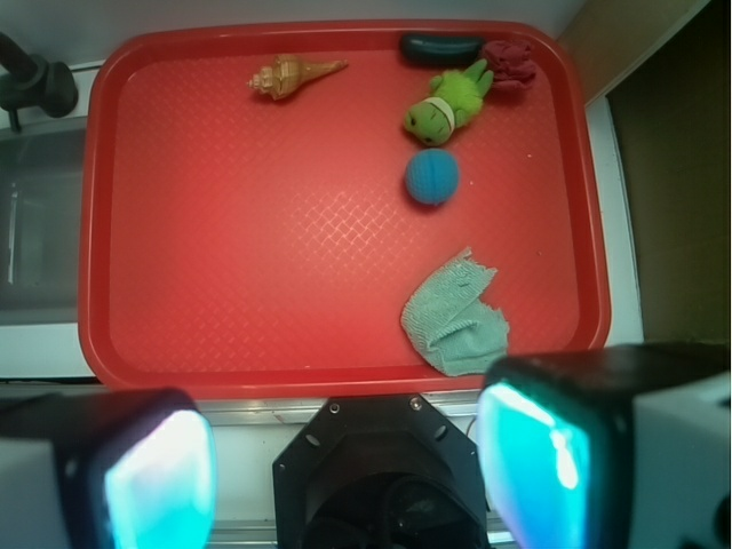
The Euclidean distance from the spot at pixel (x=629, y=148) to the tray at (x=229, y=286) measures 0.340m.
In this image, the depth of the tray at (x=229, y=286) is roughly 0.288m.
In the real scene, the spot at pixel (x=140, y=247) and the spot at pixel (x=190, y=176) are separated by 0.068m, point to point.
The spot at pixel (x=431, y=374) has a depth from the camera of 0.279m.
